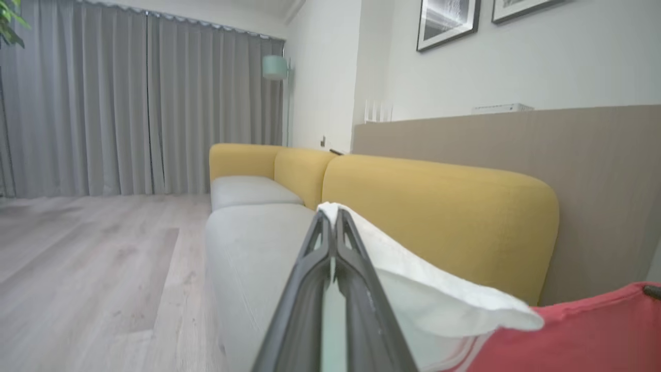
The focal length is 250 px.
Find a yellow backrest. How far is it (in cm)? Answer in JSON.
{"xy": [439, 217], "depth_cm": 79.1}
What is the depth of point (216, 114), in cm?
309.5
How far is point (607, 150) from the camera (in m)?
0.656
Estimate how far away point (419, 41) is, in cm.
158.0
